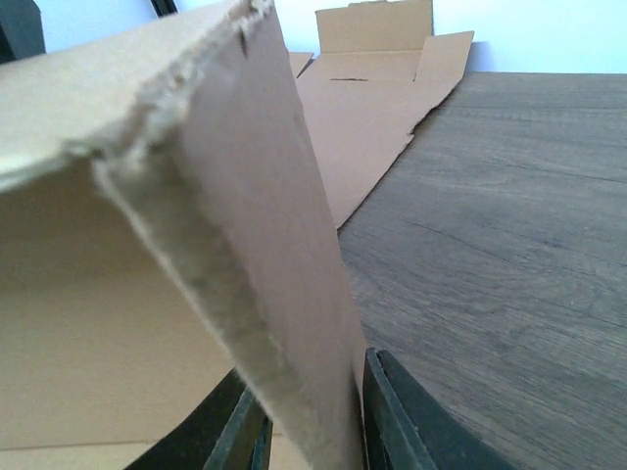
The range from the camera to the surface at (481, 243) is 24.6 cm.
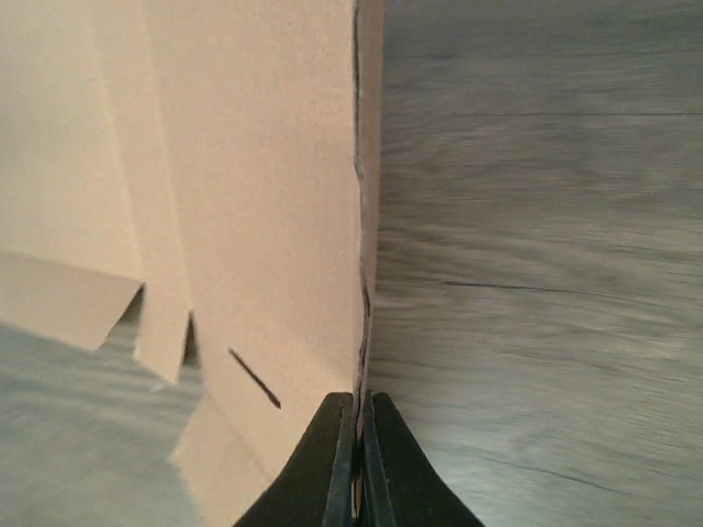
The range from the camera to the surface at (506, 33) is 28.4 cm.
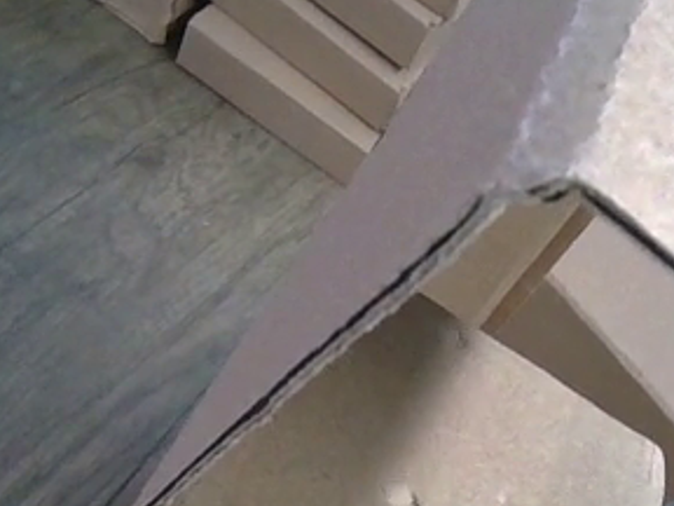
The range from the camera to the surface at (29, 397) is 38.3 cm.
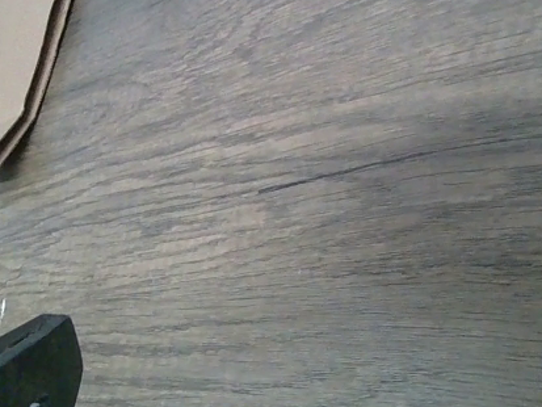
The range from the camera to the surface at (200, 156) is 24.9 cm.
